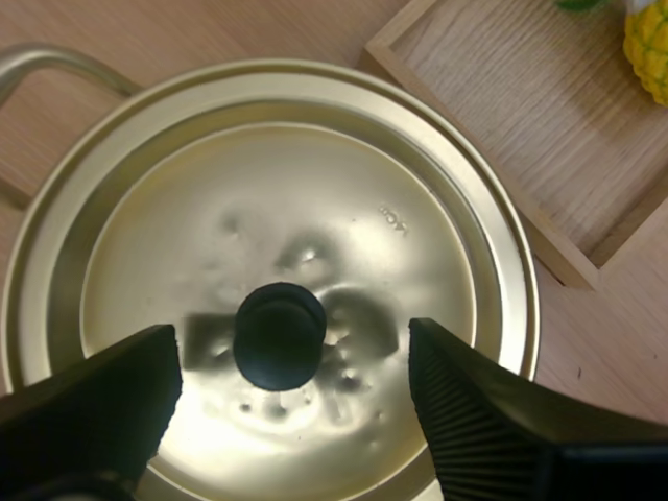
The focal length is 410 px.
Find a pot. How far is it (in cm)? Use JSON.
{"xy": [235, 177], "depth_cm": 12.9}
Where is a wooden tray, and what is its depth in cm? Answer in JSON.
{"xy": [534, 77], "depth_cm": 20.2}
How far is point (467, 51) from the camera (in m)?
0.197
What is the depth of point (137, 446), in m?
0.097
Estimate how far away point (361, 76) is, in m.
0.127
